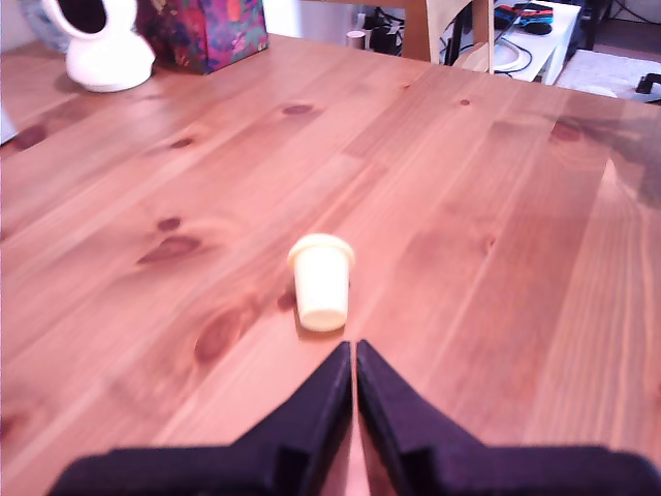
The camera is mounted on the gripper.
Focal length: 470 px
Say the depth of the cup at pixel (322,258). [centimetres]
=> In camera coordinates, the cup at pixel (322,258) has a depth of 24 centimetres.
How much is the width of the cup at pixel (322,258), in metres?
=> A gripper closing on the cup at pixel (322,258) needs an opening of about 0.03 metres.
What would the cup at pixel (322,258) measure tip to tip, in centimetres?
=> A ruler laid along the cup at pixel (322,258) would read about 5 centimetres.
